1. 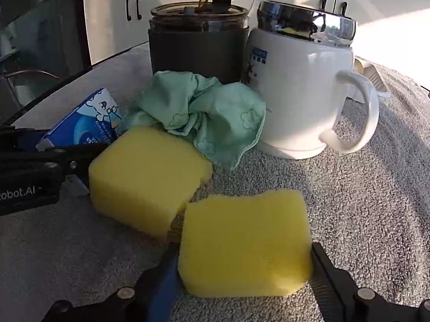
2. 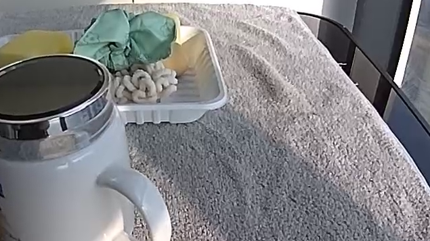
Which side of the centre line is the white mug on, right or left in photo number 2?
left
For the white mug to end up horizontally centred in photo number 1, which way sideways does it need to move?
left
